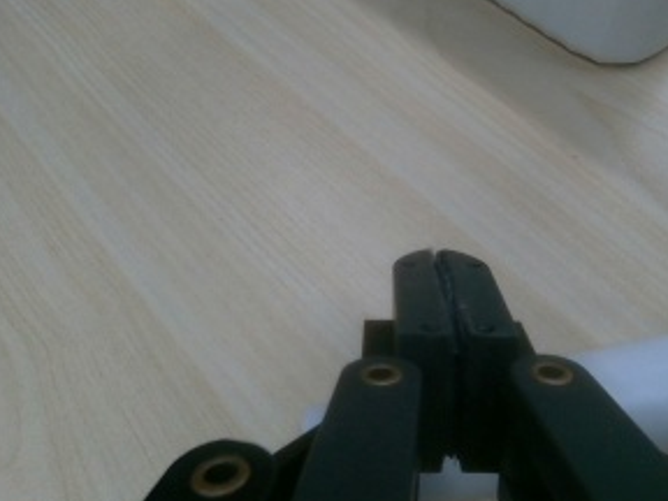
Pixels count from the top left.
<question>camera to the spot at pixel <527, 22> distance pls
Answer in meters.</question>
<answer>0.181m</answer>
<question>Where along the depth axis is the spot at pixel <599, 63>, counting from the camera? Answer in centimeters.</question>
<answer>17.0cm</answer>
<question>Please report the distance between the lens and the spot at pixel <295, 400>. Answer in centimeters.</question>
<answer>13.2cm</answer>
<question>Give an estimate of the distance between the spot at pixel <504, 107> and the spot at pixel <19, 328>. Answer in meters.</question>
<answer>0.164m</answer>
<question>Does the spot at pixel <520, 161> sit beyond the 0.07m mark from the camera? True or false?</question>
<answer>true</answer>
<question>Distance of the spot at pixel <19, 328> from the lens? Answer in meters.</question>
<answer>0.152m</answer>
